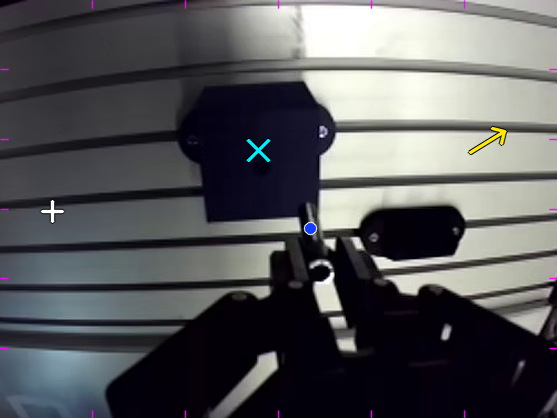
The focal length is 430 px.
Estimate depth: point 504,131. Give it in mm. Approximately 340mm
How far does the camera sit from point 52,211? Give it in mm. Approximately 342mm
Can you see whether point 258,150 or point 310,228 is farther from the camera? Point 258,150
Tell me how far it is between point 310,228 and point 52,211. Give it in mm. Approximately 263mm
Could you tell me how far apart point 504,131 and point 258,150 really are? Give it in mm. Approximately 233mm
